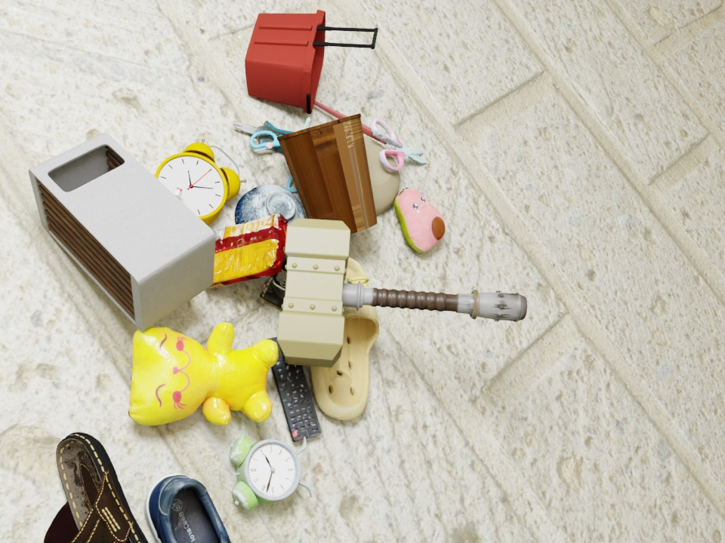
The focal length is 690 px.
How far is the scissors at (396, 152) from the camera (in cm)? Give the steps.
Edge pixels: (372, 121), (426, 163)
Real size parallel to the image plane ≈ 11.8 cm
Apparent size = √((426 - 372)² + (163 - 121)²) = 68 px
Distance = focal length × real size / apparent size = 690 × 11.8 / 68 = 119.7 cm
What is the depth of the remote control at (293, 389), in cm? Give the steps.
Edge pixels: (279, 348), (306, 438)
Real size parallel to the image plane ≈ 13.5 cm
Apparent size = √((306 - 279)² + (438 - 348)²) = 94 px
Distance = focal length × real size / apparent size = 690 × 13.5 / 94 = 99.1 cm
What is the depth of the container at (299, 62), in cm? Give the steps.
Edge pixels: (247, 47), (374, 47)
Real size parallel to the image plane ≈ 20.8 cm
Apparent size = 374 - 247 = 127 px
Distance = focal length × real size / apparent size = 690 × 20.8 / 127 = 113.0 cm
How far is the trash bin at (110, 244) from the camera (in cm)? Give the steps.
Edge pixels: (56, 156), (192, 298)
Real size parallel to the image plane ≈ 25.5 cm
Apparent size = √((192 - 56)² + (298 - 156)²) = 197 px
Distance = focal length × real size / apparent size = 690 × 25.5 / 197 = 89.3 cm
